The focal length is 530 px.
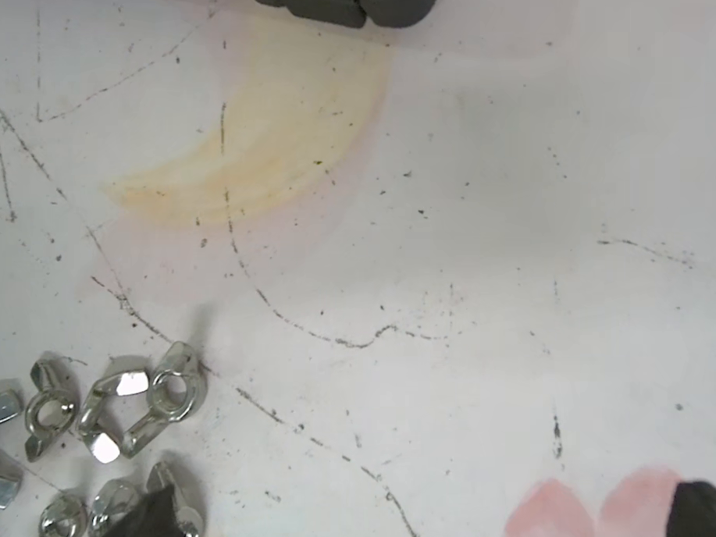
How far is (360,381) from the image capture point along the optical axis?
19.4cm

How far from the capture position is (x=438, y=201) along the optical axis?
187 millimetres

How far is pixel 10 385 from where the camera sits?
0.752 feet

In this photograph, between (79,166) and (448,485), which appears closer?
(448,485)

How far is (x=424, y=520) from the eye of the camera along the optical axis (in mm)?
188

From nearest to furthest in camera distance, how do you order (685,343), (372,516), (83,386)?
(685,343)
(372,516)
(83,386)

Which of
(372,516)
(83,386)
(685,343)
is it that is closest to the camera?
(685,343)

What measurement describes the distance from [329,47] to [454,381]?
0.410 ft

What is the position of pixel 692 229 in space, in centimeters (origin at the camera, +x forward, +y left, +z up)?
(16.6, -11.4, 1.2)

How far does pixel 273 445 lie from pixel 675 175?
0.551ft

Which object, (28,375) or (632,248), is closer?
(632,248)

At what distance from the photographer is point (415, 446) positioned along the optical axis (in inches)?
7.43

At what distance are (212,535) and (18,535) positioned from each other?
79 millimetres

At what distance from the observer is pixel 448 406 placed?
0.19 meters

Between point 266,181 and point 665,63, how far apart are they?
0.494 feet

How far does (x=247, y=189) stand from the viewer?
0.21 m

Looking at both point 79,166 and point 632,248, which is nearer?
point 632,248

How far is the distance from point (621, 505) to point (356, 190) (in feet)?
0.44

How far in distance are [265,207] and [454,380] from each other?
0.302 feet

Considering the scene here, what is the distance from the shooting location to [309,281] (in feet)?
0.65

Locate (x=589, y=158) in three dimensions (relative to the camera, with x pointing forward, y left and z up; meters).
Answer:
(0.174, -0.082, 0.036)

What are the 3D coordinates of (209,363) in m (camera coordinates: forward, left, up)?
(0.208, 0.054, -0.032)

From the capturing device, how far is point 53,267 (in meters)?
0.23
